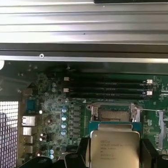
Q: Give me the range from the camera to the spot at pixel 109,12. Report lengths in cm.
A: 37 centimetres.
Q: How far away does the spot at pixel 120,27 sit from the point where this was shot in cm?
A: 36 centimetres.
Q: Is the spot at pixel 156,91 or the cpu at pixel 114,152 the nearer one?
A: The cpu at pixel 114,152.
